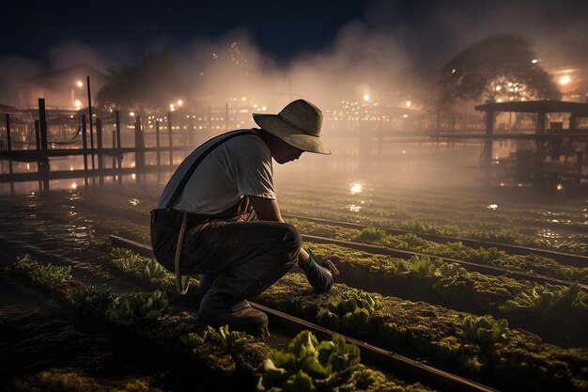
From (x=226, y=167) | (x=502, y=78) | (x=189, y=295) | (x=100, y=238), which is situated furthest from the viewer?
(x=502, y=78)

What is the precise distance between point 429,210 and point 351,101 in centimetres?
5191

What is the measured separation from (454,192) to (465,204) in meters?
2.86

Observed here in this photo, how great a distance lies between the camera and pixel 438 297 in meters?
5.13

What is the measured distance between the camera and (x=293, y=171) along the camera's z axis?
25547 millimetres

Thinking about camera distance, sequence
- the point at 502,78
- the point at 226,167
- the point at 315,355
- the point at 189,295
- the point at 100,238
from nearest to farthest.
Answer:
the point at 315,355 < the point at 226,167 < the point at 189,295 < the point at 100,238 < the point at 502,78

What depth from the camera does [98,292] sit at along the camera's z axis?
4.45 m

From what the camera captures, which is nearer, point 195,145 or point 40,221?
point 40,221

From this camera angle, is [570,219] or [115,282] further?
[570,219]

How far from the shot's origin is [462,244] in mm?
7578

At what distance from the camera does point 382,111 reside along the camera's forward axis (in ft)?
159

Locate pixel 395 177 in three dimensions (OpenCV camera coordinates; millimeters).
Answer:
(5198, -958, 21391)

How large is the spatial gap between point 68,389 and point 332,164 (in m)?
27.2

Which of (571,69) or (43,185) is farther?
(571,69)

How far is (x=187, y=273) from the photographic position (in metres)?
3.70

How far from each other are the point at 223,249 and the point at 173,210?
54 centimetres

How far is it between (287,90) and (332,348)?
236ft

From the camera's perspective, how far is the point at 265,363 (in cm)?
265

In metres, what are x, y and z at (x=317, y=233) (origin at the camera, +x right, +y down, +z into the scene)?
(0.48, 0.76, 8.48)

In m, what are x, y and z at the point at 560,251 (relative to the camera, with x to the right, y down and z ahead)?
(4.87, 1.01, 7.67)

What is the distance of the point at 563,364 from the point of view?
318cm

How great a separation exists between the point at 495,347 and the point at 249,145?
2.66 m

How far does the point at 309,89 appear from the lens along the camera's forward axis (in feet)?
236
